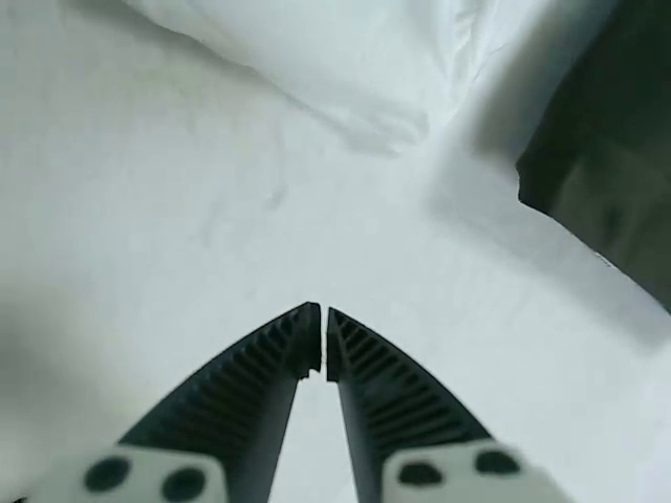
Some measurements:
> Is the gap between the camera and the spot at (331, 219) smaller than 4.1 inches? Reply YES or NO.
NO
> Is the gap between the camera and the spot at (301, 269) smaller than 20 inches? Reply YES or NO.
YES
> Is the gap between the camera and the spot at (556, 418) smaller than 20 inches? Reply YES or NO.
YES
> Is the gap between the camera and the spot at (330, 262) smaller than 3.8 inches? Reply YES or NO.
NO
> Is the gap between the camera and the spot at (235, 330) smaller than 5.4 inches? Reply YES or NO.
NO
